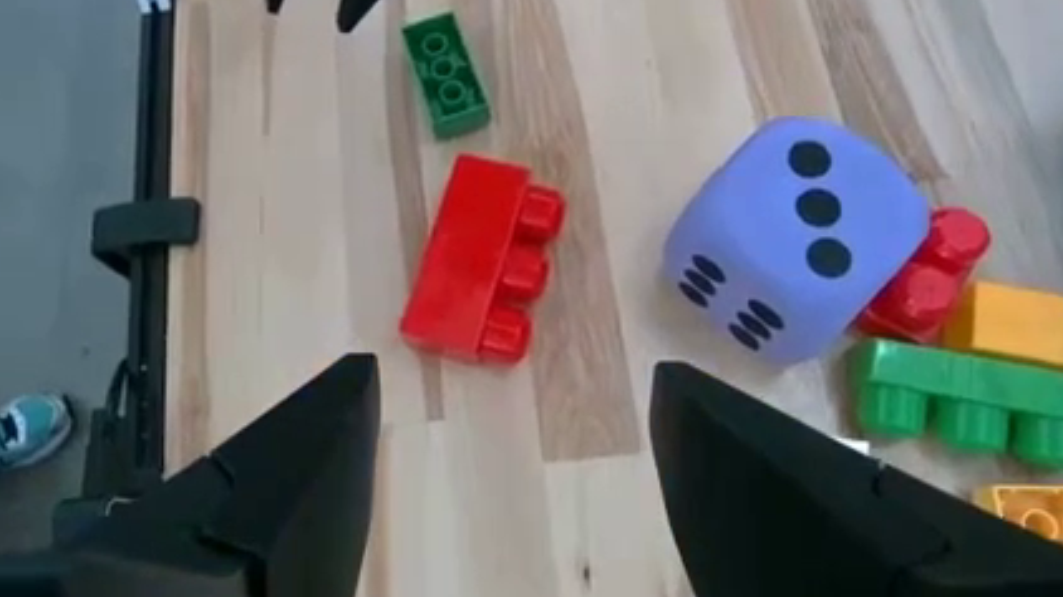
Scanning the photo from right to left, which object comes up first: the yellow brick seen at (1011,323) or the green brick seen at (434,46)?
The yellow brick.

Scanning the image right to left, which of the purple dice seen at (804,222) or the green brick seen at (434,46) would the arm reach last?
The green brick.

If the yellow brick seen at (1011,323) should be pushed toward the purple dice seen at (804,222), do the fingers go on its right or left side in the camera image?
Right.

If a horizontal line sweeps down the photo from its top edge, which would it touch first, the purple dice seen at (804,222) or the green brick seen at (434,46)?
The green brick.

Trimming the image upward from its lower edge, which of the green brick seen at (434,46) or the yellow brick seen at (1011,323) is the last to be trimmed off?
The green brick.

